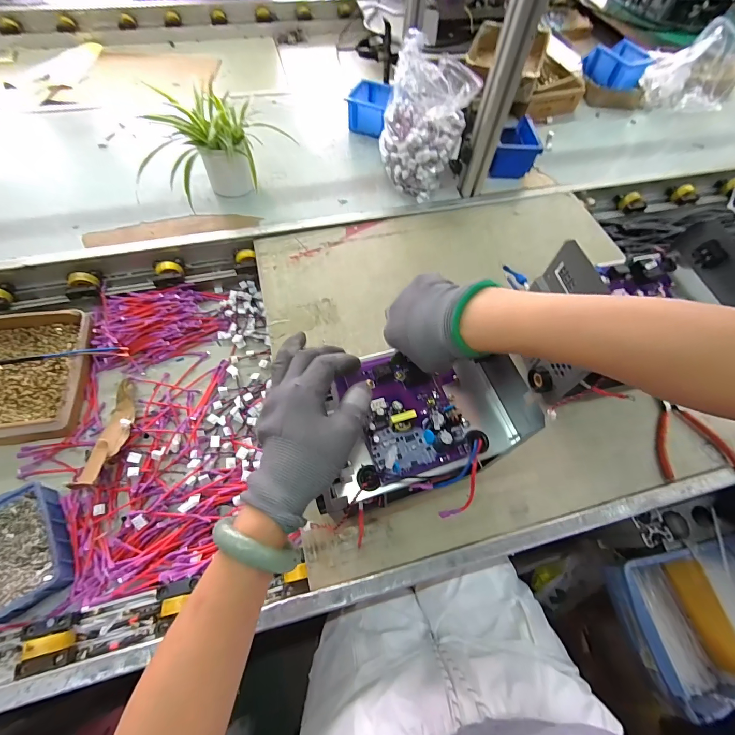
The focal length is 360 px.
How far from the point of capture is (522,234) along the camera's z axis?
2.389 ft

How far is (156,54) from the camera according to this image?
1.13 meters

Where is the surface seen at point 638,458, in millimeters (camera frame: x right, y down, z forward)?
(386, 129, 515)

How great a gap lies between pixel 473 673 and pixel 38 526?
1.905 ft

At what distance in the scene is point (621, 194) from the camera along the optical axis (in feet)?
2.83

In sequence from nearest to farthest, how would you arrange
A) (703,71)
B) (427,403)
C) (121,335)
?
(427,403) < (121,335) < (703,71)

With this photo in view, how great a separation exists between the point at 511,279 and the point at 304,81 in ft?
3.36

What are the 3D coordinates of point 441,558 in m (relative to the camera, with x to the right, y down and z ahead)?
(0.091, 0.235, 0.447)

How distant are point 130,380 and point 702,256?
857mm

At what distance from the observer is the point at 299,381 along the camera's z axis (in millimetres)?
303

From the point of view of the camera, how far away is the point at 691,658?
0.49 meters

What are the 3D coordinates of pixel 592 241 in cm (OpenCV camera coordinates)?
(44.3, -24.8, 71.2)

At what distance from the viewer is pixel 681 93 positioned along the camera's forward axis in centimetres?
96.3

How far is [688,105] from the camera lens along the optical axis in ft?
3.02

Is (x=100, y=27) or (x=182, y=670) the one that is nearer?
(x=182, y=670)

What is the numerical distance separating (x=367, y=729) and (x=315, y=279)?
1.998ft

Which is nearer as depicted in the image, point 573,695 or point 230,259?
point 573,695

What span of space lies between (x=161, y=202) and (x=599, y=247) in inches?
34.15

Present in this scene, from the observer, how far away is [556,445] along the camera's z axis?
1.733ft

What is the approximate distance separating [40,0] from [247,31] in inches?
24.34

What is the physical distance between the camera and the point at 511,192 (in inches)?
30.80

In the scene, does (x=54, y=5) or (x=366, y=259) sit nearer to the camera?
(x=366, y=259)

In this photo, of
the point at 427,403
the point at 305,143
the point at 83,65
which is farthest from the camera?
the point at 83,65
